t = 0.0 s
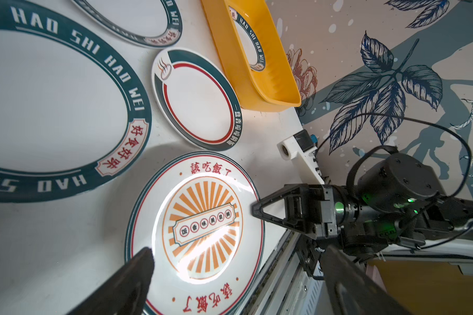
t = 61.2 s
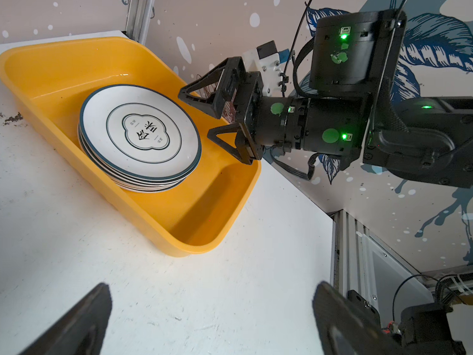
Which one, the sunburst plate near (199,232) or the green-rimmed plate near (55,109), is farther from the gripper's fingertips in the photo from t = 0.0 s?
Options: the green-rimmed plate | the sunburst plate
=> the green-rimmed plate
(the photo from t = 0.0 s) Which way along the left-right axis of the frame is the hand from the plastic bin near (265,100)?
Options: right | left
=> left
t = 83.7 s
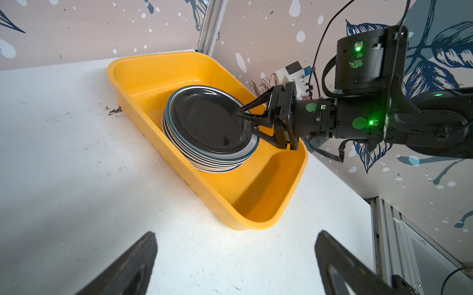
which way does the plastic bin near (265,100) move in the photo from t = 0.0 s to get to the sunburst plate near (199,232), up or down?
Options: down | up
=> down
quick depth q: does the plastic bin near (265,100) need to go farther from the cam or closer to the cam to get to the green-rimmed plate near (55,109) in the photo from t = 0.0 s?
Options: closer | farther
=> closer
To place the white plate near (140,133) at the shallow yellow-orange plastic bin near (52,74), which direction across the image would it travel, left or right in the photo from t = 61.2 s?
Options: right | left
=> left
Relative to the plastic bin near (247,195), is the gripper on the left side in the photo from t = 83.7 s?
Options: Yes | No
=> Yes
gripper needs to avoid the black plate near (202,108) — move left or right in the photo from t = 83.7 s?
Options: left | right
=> right
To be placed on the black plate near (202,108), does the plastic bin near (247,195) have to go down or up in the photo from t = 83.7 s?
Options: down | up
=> up
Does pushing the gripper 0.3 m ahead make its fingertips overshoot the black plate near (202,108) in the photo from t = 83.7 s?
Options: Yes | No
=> Yes
